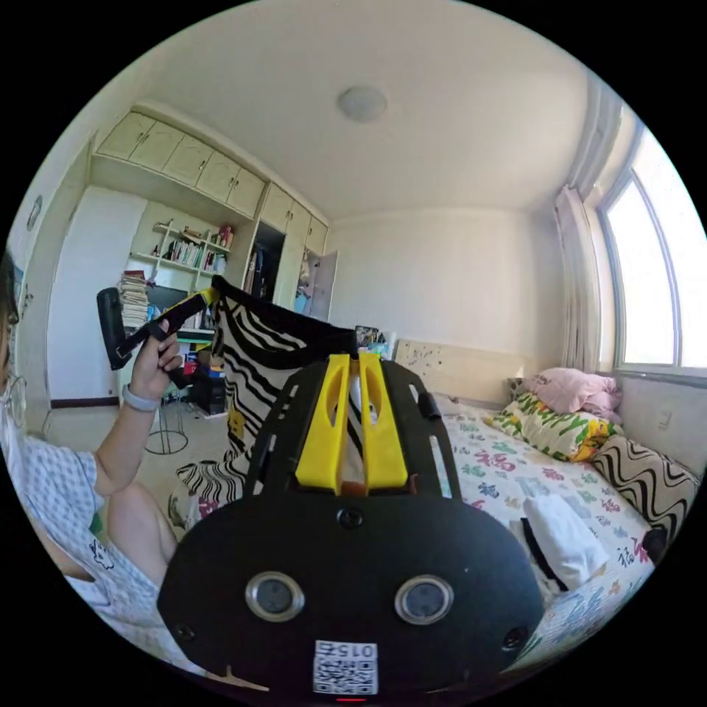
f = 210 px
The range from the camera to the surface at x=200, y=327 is 1.68 m.
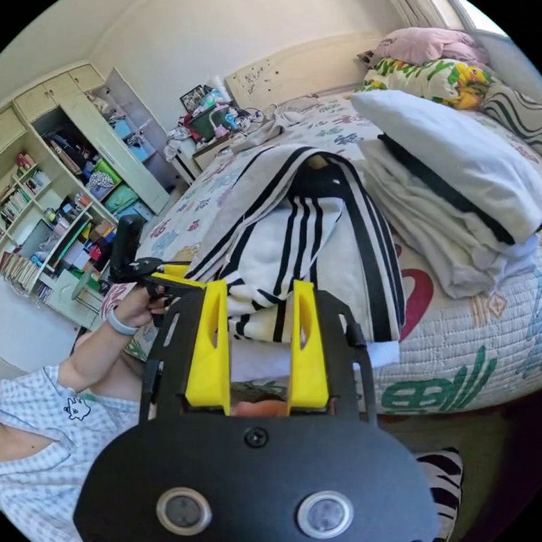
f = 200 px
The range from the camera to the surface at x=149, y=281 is 0.25 m.
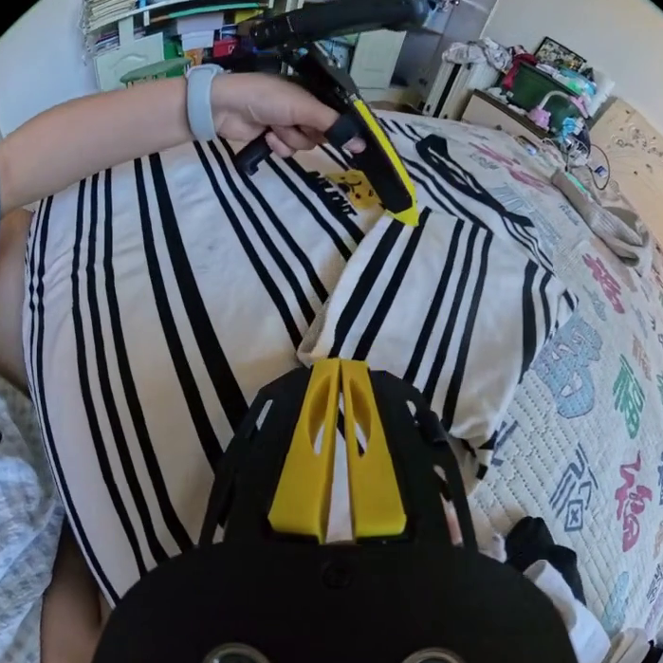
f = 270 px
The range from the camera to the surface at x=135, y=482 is 0.11 m.
